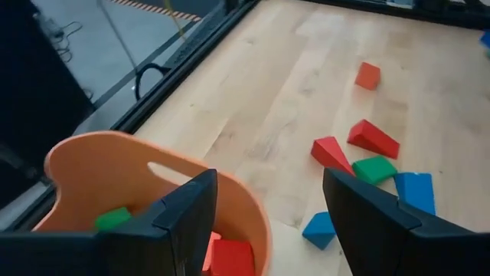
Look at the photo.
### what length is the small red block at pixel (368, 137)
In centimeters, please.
6.5

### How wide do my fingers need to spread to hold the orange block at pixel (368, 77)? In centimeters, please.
3.3

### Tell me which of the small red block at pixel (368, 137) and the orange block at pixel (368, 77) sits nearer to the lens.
small red block

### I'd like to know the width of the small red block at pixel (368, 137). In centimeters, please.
3.0

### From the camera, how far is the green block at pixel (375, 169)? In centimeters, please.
28.8

